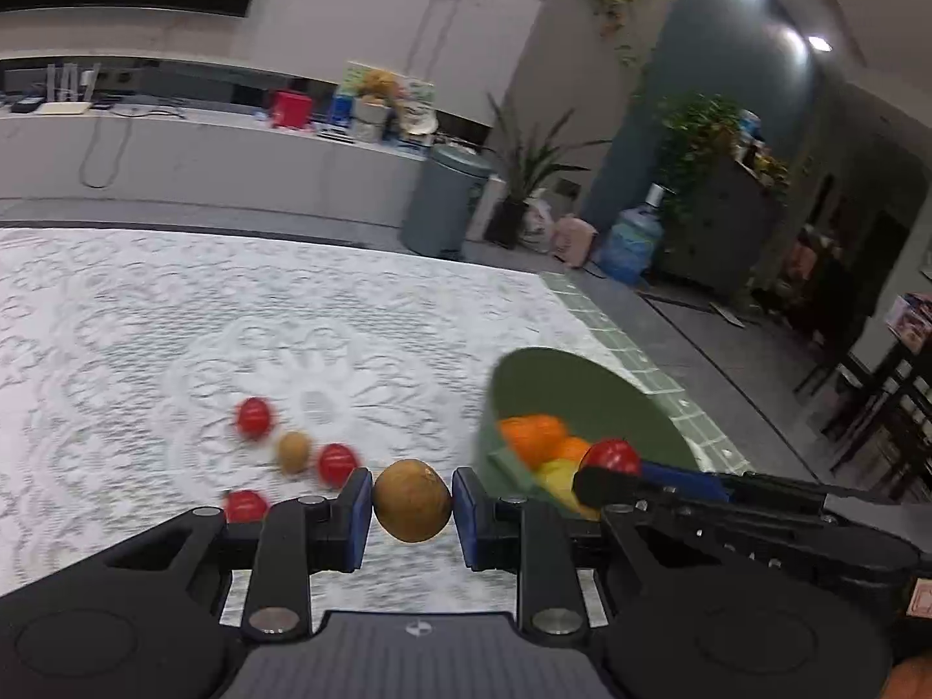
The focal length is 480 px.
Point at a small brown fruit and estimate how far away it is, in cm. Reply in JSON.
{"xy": [294, 451], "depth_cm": 30.8}
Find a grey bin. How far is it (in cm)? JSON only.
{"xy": [448, 205], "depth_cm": 168.6}
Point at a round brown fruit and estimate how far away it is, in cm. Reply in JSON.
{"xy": [412, 501], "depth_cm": 14.0}
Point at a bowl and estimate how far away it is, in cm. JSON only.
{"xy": [583, 387], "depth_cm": 42.0}
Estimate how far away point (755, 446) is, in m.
1.556
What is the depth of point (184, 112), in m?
1.415
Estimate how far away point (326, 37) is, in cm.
152.5
